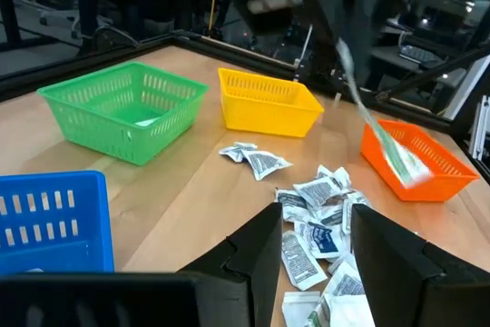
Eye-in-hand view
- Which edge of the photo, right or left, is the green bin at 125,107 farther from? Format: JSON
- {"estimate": "right"}
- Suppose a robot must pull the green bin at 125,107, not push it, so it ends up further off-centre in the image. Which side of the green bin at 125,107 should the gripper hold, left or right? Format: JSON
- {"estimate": "left"}
